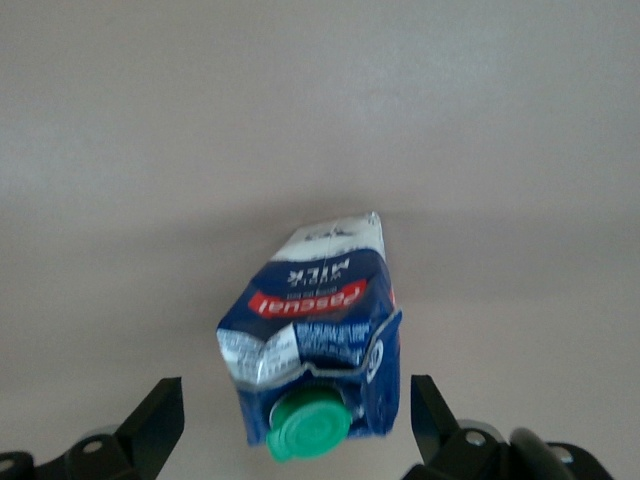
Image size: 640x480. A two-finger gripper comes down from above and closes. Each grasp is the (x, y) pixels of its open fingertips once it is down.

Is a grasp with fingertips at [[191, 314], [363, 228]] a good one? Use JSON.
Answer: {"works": false, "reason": "slips"}

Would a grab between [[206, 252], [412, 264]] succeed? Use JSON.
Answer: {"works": false, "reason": "misses"}

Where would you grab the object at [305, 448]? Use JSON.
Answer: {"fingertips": [[222, 365], [416, 357]]}

